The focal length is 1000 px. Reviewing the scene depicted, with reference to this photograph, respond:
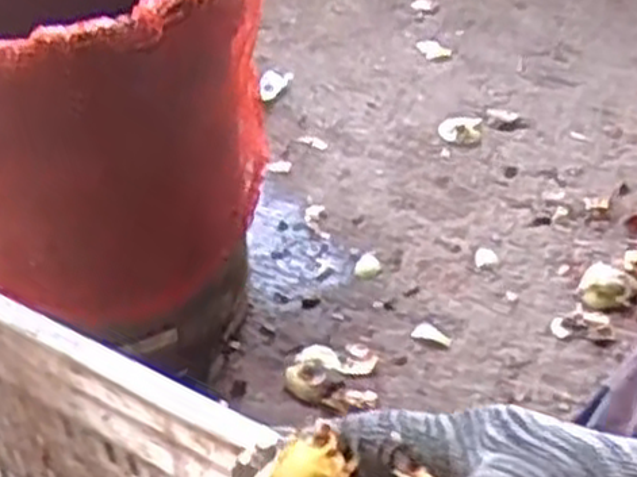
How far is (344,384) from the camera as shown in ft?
2.976

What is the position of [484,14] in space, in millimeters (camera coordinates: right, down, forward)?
(229, -309, 1378)

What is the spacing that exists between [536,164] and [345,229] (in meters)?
0.239

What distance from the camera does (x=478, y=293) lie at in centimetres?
98.8

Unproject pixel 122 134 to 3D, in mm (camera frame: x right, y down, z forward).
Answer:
(-145, -77, 737)

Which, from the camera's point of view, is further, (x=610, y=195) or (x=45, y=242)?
(x=610, y=195)

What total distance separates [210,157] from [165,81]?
121 mm

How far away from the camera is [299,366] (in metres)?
0.923

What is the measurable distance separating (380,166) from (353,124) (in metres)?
0.085

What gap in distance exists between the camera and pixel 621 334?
93.9 cm

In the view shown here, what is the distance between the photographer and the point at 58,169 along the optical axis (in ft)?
2.404

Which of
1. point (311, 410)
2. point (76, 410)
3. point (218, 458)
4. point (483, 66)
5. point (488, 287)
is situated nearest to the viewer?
point (218, 458)

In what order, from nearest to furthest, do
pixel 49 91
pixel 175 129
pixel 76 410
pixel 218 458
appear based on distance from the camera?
pixel 218 458 → pixel 76 410 → pixel 49 91 → pixel 175 129

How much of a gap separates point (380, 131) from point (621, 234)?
0.310m

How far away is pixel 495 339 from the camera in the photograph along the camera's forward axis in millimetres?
946

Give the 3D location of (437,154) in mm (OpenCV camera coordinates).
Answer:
(137, -97, 1162)

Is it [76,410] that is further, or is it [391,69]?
[391,69]

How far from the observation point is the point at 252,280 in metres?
1.021

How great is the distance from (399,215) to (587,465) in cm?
81.6

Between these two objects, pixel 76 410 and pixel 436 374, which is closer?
pixel 76 410

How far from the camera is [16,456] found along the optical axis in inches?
27.56

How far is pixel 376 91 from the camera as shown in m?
1.268

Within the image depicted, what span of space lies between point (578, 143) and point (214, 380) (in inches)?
20.44
